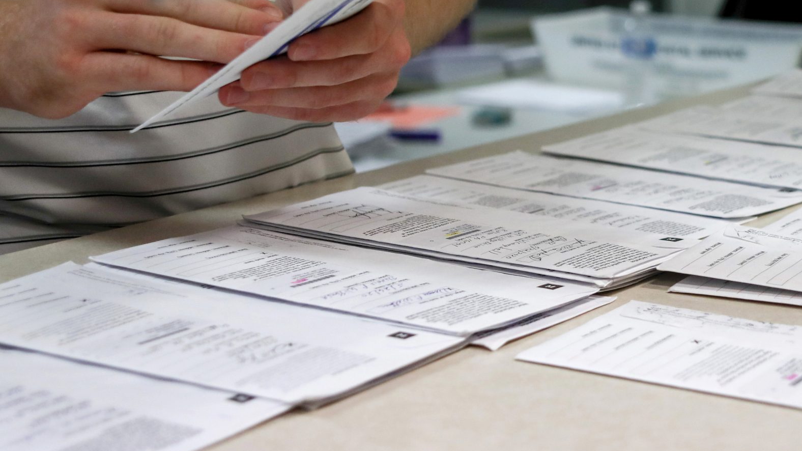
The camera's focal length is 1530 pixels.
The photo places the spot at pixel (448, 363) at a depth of 605 millimeters.
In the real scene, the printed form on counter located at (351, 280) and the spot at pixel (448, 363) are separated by 86 millimeters, point to point.
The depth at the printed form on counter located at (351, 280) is 674 millimeters.
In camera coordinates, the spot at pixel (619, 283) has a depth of 676 millimeters.
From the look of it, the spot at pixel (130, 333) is 618 millimeters from the camera.
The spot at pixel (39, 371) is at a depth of 591 millimeters.
